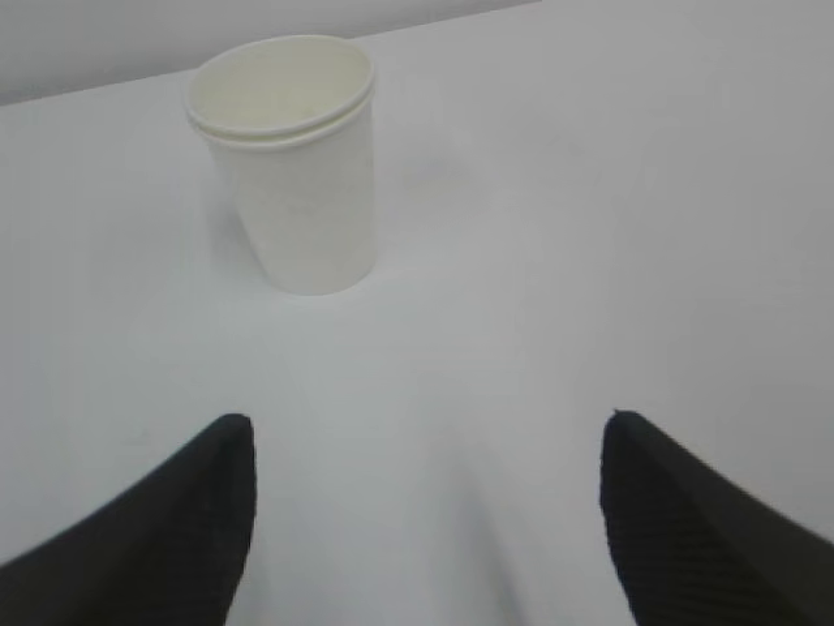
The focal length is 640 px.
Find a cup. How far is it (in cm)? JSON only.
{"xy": [293, 163], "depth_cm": 22.6}
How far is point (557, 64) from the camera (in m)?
0.42
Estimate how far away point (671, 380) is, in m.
0.23
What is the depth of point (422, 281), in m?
0.28
